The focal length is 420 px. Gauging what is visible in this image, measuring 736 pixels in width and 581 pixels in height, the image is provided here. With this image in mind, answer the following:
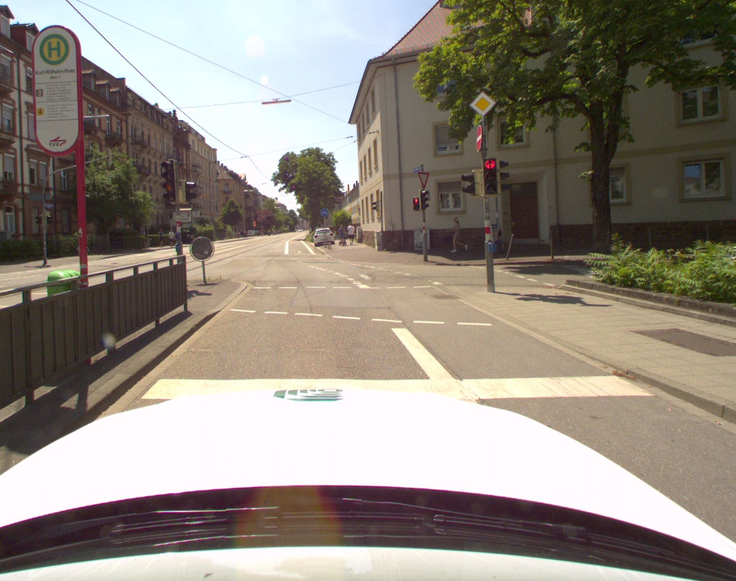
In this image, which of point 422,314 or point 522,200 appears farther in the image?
point 522,200

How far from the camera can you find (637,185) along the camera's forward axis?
19.7 m

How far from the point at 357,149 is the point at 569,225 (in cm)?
1863

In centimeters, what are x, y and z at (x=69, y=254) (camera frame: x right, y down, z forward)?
(-2151, -235, 2759)

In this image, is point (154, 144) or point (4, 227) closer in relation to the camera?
point (4, 227)

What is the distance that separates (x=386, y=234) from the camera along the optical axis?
23495mm

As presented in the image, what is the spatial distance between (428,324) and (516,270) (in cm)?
791

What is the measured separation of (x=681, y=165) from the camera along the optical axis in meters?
18.9

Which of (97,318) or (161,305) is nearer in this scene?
(97,318)

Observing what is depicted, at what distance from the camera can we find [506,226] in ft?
72.6

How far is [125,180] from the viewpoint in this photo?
3328 cm

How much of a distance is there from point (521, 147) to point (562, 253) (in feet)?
20.1

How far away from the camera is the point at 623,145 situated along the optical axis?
1958 centimetres

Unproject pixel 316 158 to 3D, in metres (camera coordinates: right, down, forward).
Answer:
(-7.96, -19.49, 61.25)

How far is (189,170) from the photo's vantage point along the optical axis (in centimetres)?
6988

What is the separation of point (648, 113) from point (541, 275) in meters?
11.6

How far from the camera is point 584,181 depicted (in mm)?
20390

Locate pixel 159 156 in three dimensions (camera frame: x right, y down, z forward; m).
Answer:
(-30.33, -18.95, 55.64)

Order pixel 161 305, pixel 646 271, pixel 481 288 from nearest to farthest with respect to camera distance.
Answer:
pixel 161 305
pixel 646 271
pixel 481 288

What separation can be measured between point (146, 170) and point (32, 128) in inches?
2065

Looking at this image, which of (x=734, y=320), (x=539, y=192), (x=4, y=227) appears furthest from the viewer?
(x=4, y=227)

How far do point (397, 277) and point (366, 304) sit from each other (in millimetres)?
4401

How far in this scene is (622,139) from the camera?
16592 mm
